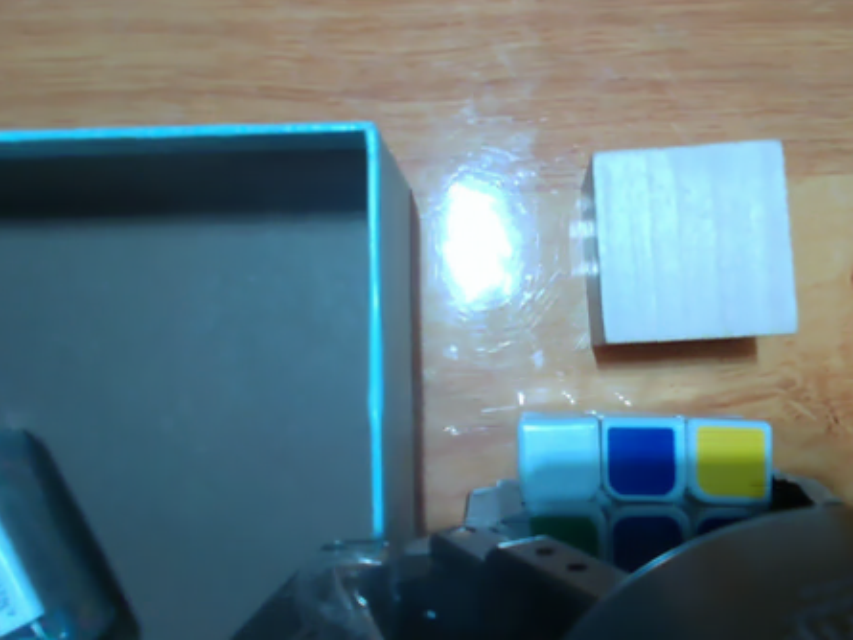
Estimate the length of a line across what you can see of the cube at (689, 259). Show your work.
Real span ≈ 4.9 cm
Opposite edges: (681, 148), (695, 337)
Span in pixels = sqrt((695 - 681)^2 + (337 - 148)^2) = 190 px
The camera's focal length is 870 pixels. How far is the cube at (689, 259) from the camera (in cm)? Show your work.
Distance = focal length * real span / span in pixels = 870 * 4.9 / 190 = 22.4 cm
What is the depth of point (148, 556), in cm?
26.5
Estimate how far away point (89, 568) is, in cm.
25.6
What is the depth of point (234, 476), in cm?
26.6
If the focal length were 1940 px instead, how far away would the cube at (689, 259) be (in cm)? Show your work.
Distance = focal length * real span / span in pixels = 1940 * 4.9 / 190 = 50.0 cm
